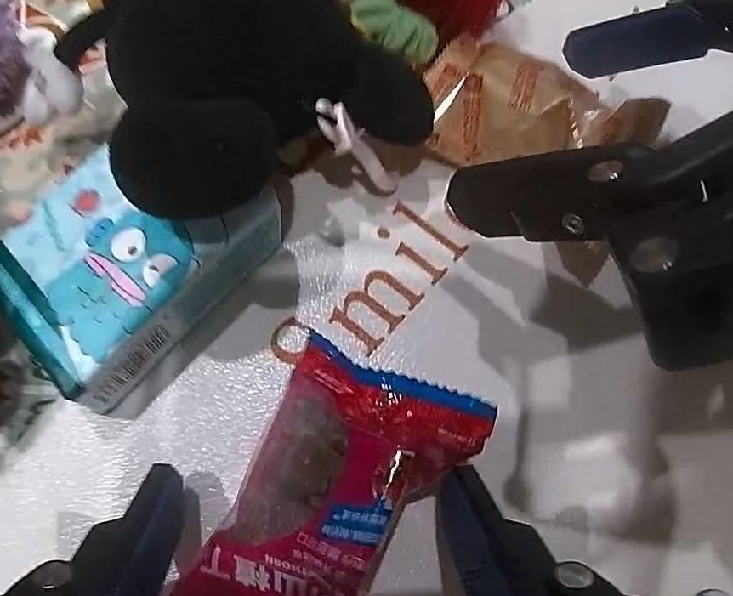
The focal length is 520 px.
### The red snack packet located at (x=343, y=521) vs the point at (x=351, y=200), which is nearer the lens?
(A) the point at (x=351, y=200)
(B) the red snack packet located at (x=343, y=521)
(B) the red snack packet located at (x=343, y=521)

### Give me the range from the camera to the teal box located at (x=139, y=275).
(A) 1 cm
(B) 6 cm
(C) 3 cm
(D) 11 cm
(D) 11 cm

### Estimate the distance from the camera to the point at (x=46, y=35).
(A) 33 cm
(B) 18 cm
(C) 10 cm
(B) 18 cm

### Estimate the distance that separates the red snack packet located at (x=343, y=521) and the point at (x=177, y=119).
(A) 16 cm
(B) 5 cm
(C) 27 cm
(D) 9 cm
(D) 9 cm

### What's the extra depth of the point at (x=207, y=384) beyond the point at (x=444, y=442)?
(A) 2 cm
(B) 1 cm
(A) 2 cm

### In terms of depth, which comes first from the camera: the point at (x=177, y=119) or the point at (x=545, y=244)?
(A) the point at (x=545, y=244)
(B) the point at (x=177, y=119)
(B) the point at (x=177, y=119)

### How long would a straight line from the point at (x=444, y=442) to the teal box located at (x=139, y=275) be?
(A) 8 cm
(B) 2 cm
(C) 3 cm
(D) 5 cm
(A) 8 cm

